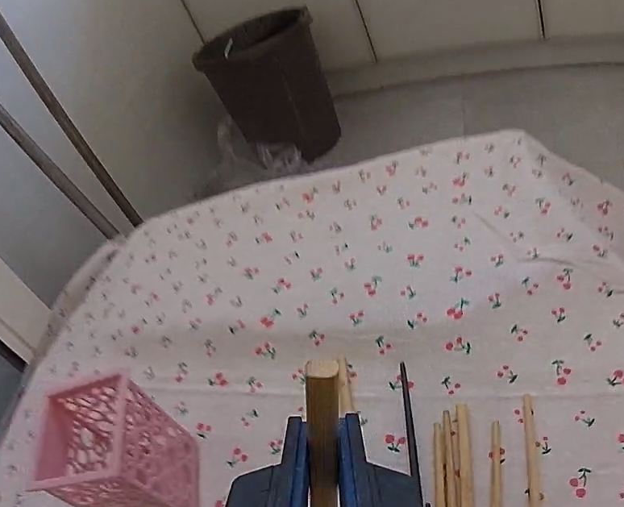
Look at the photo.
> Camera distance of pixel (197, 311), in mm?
450 millimetres
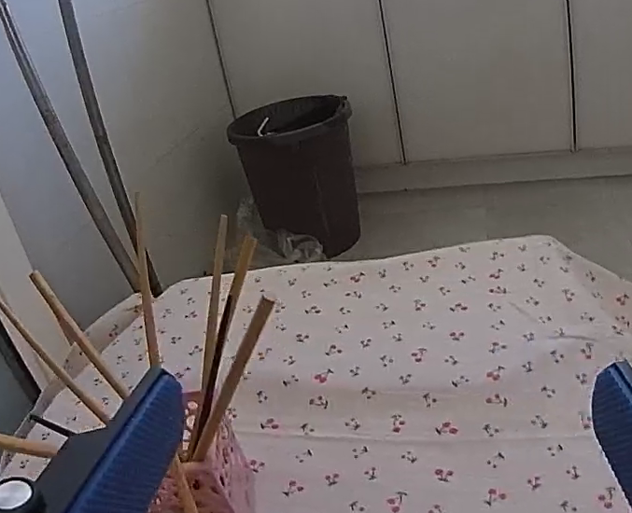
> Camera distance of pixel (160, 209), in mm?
1077 millimetres
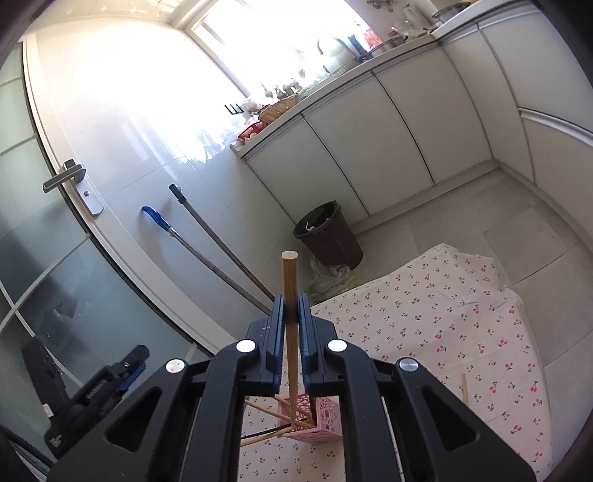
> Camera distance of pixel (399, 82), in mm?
750 millimetres
